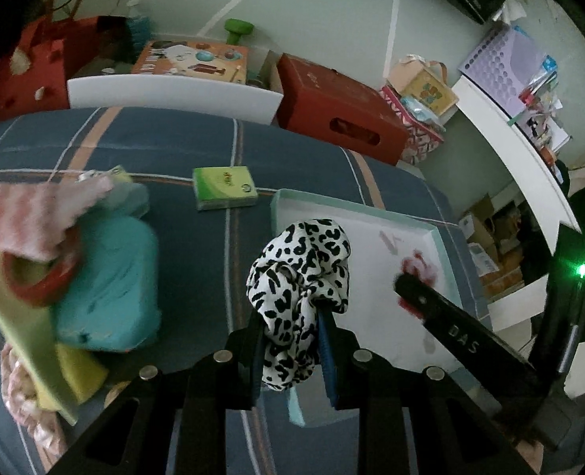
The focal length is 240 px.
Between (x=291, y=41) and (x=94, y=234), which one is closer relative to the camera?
(x=94, y=234)

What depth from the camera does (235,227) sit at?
0.252 m

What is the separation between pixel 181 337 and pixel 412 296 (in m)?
0.187

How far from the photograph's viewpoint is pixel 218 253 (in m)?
0.229

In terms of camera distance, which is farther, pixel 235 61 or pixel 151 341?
pixel 235 61

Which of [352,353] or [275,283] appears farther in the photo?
[275,283]

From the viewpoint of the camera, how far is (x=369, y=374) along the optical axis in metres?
0.064

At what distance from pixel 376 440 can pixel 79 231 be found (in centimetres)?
16.6

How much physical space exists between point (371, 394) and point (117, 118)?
407 mm

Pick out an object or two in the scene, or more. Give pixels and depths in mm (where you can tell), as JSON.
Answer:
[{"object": "teal cushion", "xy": [108, 285], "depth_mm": 102}, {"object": "green packet", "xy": [225, 188], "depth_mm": 244}, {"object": "bed", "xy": [195, 277], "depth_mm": 207}, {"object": "yellow-green cloth", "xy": [21, 341]}, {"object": "white tray", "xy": [437, 234], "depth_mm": 371}, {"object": "leopard-print scrunchie", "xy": [300, 277], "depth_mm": 109}]

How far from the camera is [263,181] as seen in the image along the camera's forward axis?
301 mm

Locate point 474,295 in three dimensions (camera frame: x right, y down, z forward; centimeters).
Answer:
(36.7, 11.3, 37.9)

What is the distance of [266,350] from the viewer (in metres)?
0.099

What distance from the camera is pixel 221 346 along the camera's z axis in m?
0.187

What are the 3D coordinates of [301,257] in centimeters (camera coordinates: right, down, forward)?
(0.4, 0.9, 11.1)

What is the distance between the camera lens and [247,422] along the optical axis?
0.159m

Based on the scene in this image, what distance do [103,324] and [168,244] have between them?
12.5 centimetres

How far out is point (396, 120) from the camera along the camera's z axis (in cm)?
56.9
